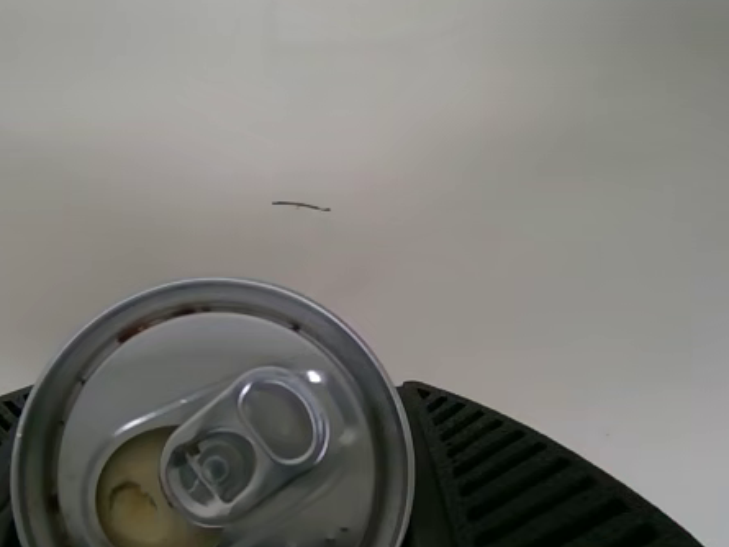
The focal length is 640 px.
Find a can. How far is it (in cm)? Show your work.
Location: (212, 479)
Endpoints: (12, 479), (412, 479)
Span in the image = 412 - 12 = 400 px
Physical span: about 5.9 cm
Depth = focal length * physical span / span in the image = 640 * 5.9 / 400 = 9.4 cm
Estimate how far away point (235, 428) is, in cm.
9.8
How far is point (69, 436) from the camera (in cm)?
9.9
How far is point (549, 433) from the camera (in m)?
0.243
